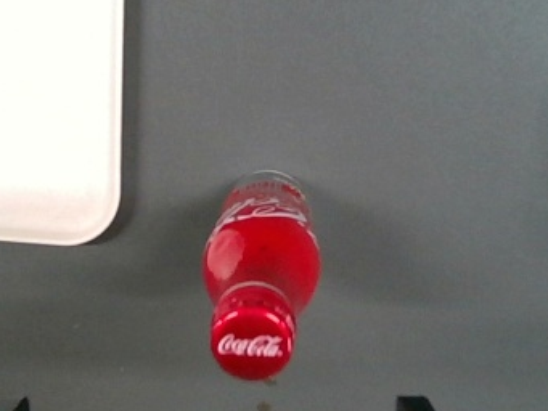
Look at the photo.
> What depth would a depth sensor at the camera report for pixel (164, 284) (metres)? Leave out the unit.
0.390
> I want to know how far the bottle at pixel (257, 268) is from the camera. [metres] Leave out the unit.
0.228
> Now find how far the bottle at pixel (257, 268) is from pixel (529, 101). [metres] Leave out the unit.
0.225
> What's the distance from my viewpoint to pixel (282, 101) (metres)? Leave out the unit.
0.366
> How far from the camera would you say pixel (431, 325) is (metres)? Leave out the unit.
0.396
> What's the range from the camera to pixel (246, 18) (metres)? Leave out the unit.
0.356
> Find the distance between pixel (359, 370) and the camera. [metres] Leave out the unit.
0.402
